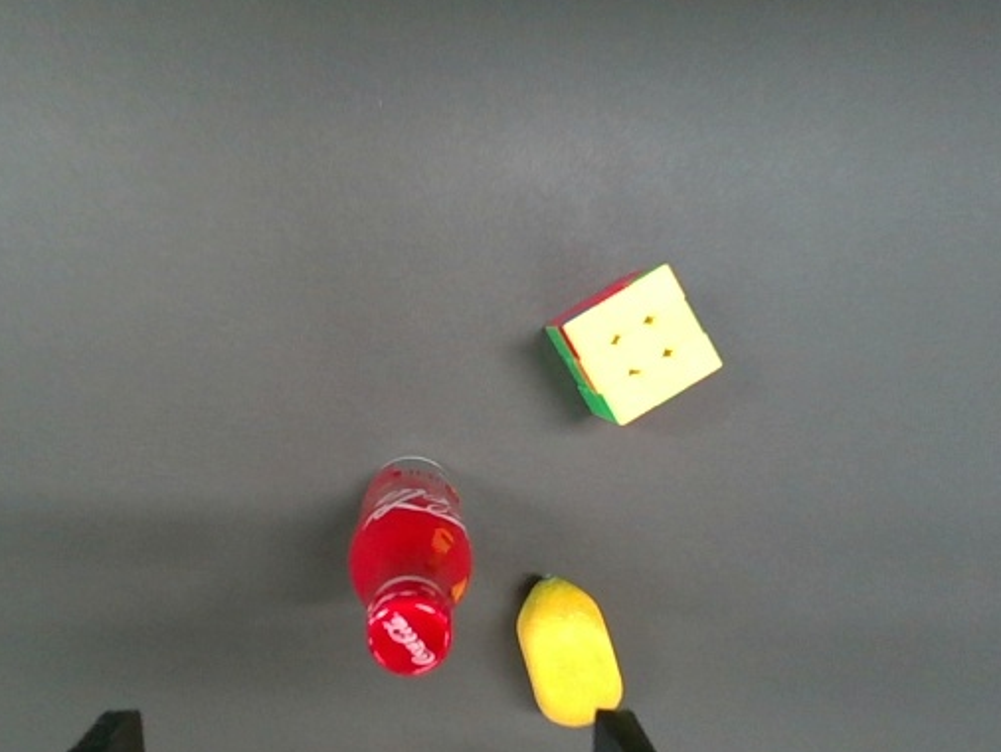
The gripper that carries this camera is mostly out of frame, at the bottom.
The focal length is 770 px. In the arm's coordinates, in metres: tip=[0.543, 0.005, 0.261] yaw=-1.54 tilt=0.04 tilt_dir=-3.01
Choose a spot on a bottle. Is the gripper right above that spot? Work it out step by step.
Bottle: at (410, 545)
Going straight down, the gripper lands at: (384, 536)
Gap right in the image: about 0.011 m
Gap up in the image: about -0.003 m
Image right, in the arm's axes = (cos(yaw), sin(yaw)) = (cos(-1.54), sin(-1.54)) = (0.031, -1.000)
Image up, in the arm's axes = (-sin(yaw), cos(yaw)) = (1.000, 0.031)
Move = gap right * image right + gap up * image up = 0.011 * (0.031, -1.000) + (-0.003) * (1.000, 0.031) = (-0.003, -0.011) m
New position = tip + move = (0.543, 0.005) + (-0.003, -0.011) = (0.540, -0.006) m
Length of the move = sqrt((-0.003)^2 + (-0.011)^2) = 0.011 m
Lined up (within 0.02 m)? 0.011 < 0.02, so yes
